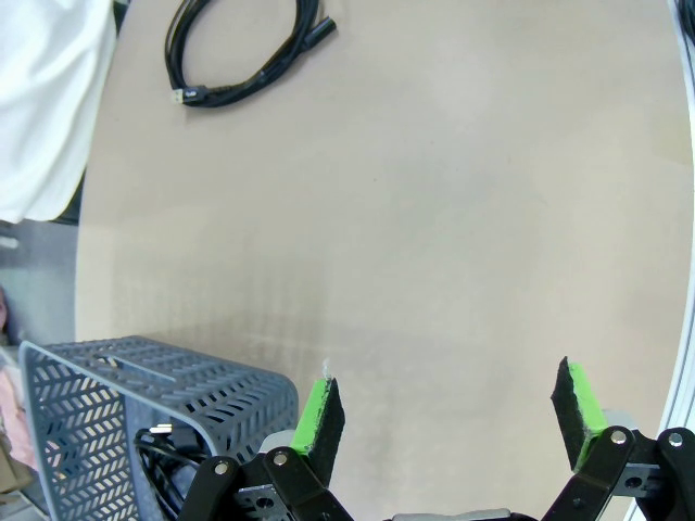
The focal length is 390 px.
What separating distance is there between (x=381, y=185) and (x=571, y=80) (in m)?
0.17

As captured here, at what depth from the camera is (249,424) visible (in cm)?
22.7

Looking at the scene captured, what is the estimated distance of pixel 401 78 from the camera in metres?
0.28

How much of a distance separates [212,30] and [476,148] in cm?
27.9

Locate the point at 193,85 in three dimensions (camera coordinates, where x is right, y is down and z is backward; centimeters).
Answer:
(-14.9, -17.5, -33.2)

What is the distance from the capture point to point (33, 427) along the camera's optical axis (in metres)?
0.25

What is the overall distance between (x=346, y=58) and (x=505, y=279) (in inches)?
8.36

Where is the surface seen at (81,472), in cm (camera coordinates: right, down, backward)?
(-27.0, 20.8, -29.3)

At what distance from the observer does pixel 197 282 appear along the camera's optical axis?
1.088ft

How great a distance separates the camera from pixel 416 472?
280 millimetres

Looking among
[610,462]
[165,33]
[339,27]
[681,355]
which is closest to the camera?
[610,462]

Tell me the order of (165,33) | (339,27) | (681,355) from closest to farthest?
1. (681,355)
2. (339,27)
3. (165,33)

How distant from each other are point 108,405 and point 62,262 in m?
1.83

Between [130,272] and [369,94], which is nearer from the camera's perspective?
[369,94]

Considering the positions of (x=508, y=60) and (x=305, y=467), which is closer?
(x=305, y=467)

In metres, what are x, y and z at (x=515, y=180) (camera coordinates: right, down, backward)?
(0.118, -0.061, -0.257)

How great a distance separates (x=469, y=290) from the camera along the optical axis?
26.8 cm

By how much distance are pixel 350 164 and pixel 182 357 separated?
0.685 ft

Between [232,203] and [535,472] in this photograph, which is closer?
[535,472]

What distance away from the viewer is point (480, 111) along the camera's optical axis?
0.26 m

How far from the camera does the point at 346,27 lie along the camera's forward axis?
0.948 feet

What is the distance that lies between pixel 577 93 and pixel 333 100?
0.19 metres

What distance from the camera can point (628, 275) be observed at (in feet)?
0.77
